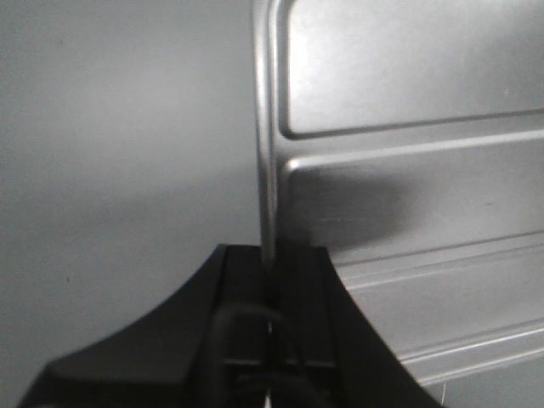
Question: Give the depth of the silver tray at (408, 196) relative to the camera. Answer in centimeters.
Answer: 12.9

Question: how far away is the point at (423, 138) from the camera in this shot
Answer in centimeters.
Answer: 12.5

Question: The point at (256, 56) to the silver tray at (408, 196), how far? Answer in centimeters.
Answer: 6.2

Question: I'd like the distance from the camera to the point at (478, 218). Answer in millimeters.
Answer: 139

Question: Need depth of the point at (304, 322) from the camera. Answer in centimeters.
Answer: 8.3

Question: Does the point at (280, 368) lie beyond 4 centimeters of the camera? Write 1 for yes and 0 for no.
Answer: 1

